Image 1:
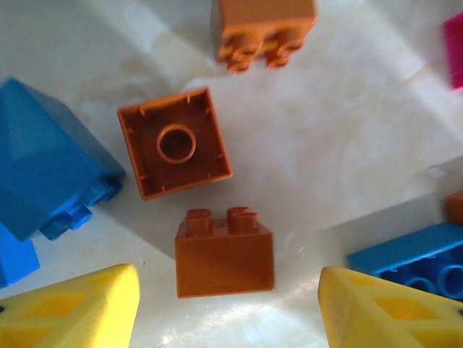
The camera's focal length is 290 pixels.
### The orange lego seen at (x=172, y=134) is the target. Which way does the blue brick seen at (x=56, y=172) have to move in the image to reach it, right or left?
Right

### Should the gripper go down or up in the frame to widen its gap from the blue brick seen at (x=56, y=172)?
Down

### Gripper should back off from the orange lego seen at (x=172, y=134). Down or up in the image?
Down

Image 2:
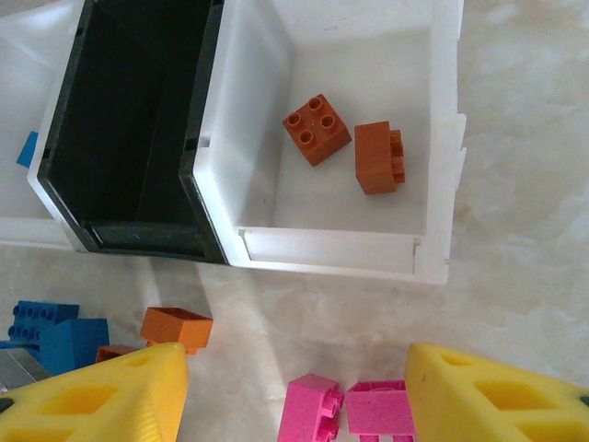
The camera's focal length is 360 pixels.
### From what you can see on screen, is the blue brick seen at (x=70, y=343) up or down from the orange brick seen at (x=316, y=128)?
Down

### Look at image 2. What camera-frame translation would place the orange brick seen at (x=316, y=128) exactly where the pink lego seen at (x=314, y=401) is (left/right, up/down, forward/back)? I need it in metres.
0.004 metres left, 0.149 metres down and 0.046 metres back

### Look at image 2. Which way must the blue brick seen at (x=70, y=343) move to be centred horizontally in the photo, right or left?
Right

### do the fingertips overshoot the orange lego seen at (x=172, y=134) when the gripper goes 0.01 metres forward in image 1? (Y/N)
N

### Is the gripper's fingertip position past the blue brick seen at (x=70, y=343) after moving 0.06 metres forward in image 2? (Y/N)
N

